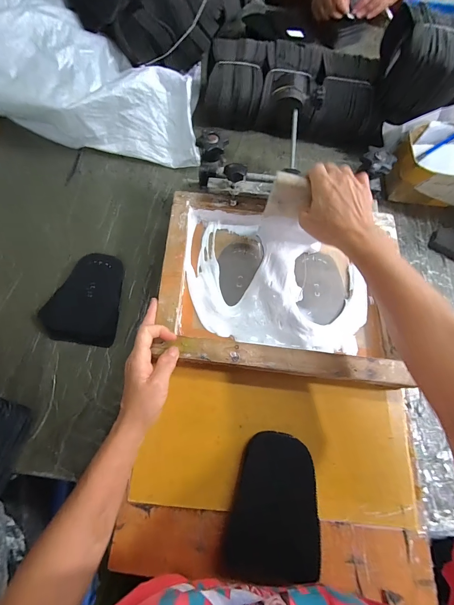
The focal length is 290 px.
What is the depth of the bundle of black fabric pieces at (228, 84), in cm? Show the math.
Edges: (241, 38), (226, 129)
Real span: about 20.0 cm
Apparent span = sqrt((241 - 226)^2 + (129 - 38)^2) = 92 px
Distance from the camera = focal length * real span / apparent span = 290 * 20.0 / 92 = 63.0 cm
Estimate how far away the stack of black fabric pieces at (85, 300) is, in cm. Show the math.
Edges: (90, 253), (90, 346)
Real span: about 15.2 cm
Apparent span = 346 - 253 = 93 px
Distance from the camera = focal length * real span / apparent span = 290 * 15.2 / 93 = 47.4 cm
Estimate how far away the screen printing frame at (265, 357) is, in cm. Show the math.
Edges: (156, 319), (393, 351)
Real span: about 35.5 cm
Apparent span = sqrt((393 - 156)^2 + (351 - 319)^2) = 239 px
Distance from the camera = focal length * real span / apparent span = 290 * 35.5 / 239 = 43.1 cm
